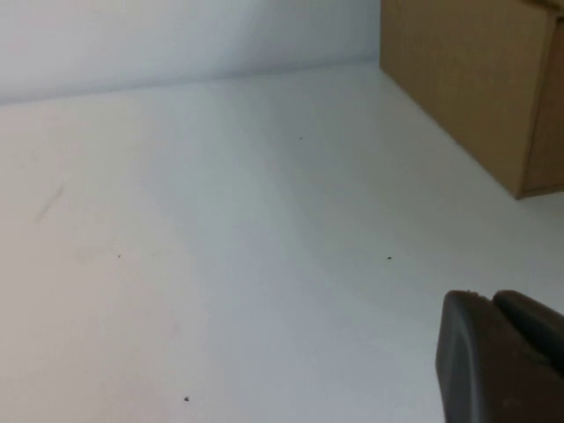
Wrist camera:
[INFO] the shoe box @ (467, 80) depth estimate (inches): 17.5
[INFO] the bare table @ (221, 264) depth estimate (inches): 14.8
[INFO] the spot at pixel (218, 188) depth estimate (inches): 18.2
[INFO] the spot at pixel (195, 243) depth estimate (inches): 15.7
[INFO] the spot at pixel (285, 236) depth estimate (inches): 15.6
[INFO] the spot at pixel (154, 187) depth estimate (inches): 18.5
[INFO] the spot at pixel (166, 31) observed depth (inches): 24.5
